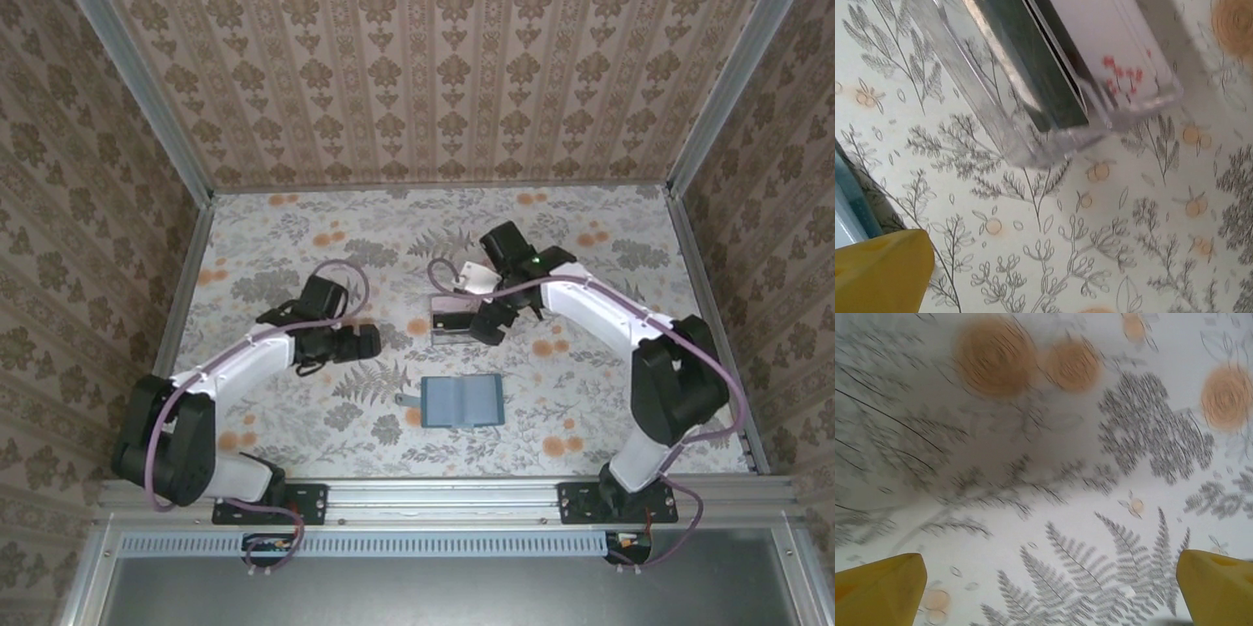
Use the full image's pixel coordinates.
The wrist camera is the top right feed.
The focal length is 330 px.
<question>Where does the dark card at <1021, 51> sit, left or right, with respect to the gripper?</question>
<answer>left</answer>
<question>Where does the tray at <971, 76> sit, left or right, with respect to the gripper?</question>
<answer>left</answer>
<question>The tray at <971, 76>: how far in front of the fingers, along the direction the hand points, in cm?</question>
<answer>9.8</answer>
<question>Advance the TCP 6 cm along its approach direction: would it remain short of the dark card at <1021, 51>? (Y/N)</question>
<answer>Y</answer>
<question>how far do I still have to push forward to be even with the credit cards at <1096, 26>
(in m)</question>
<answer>0.066</answer>
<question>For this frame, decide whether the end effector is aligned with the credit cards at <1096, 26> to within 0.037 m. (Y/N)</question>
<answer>N</answer>
